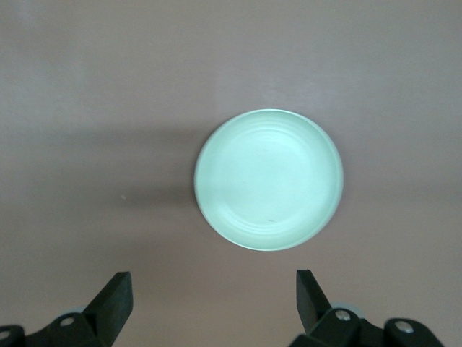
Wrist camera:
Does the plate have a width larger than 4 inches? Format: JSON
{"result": true}
